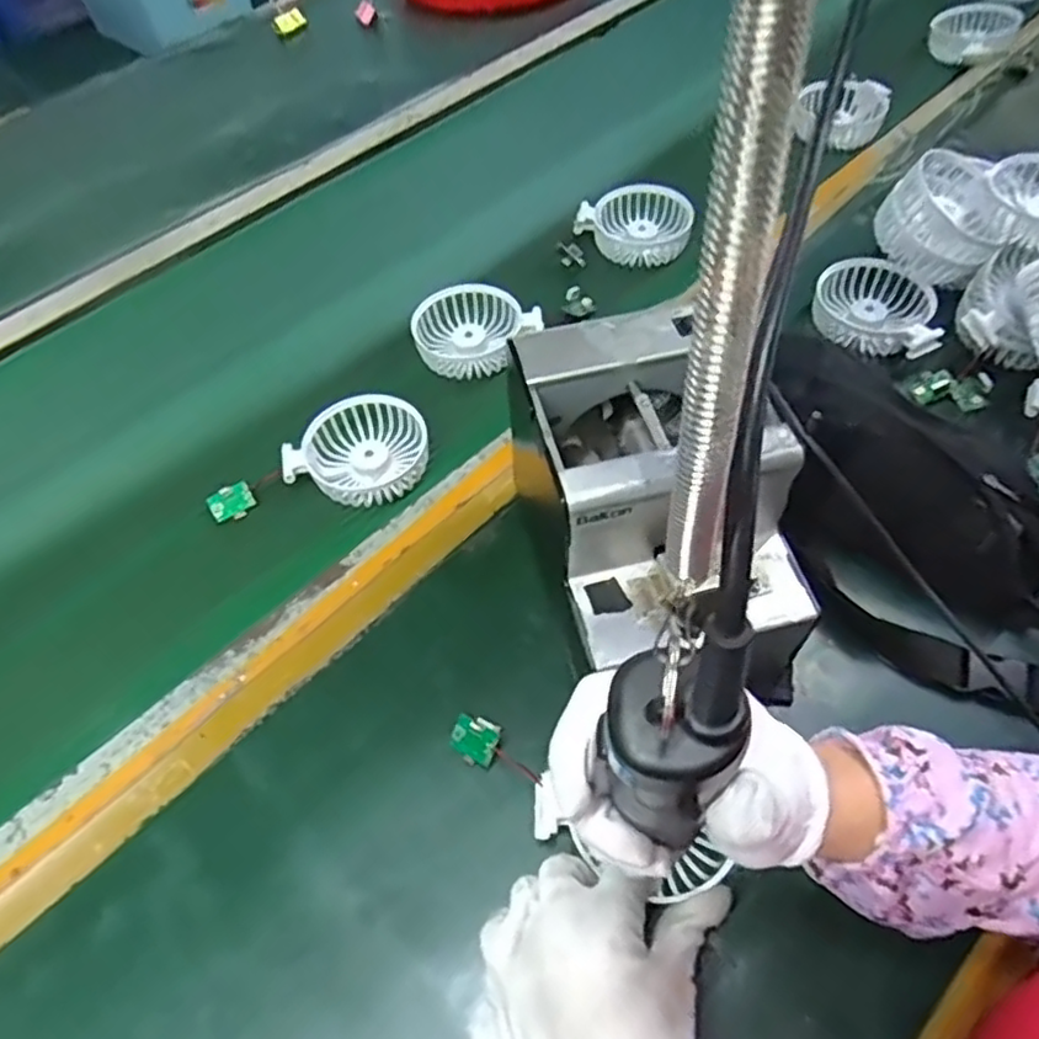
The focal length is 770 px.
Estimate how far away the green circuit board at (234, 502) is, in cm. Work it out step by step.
Endpoints: (210, 513), (252, 492)
Real size ≈ 3.5 cm
Size in the image = √((252 - 210)² + (513 - 492)²) = 47 px
Distance from the camera = focal length · real size / size in the image = 770 · 3.5 / 47 = 57.3 cm
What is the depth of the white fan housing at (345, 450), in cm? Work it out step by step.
Endpoints: (280, 450), (428, 450)
Real size ≈ 11.0 cm
Size in the image = 428 - 280 = 148 px
Distance from the camera = focal length · real size / size in the image = 770 · 11.0 / 148 = 57.2 cm
